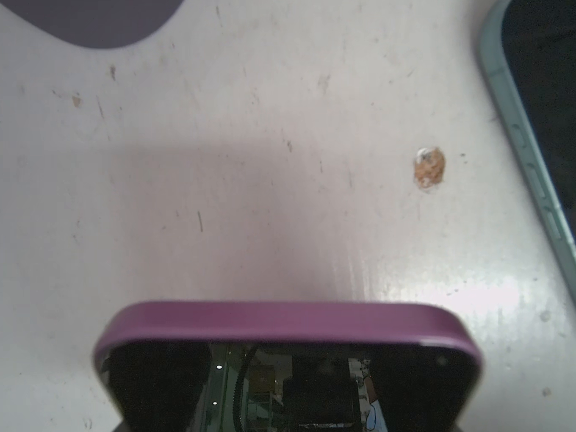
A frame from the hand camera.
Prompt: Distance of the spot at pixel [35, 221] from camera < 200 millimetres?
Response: yes

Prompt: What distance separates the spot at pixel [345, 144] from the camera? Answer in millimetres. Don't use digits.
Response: ninety-six millimetres

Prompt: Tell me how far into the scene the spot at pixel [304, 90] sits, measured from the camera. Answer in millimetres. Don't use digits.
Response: ninety-four millimetres

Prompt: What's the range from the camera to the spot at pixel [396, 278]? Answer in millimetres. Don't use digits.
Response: one hundred four millimetres

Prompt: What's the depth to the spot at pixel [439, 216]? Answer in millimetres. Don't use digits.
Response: ninety-nine millimetres

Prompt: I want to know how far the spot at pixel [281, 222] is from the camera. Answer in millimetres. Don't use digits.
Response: one hundred two millimetres

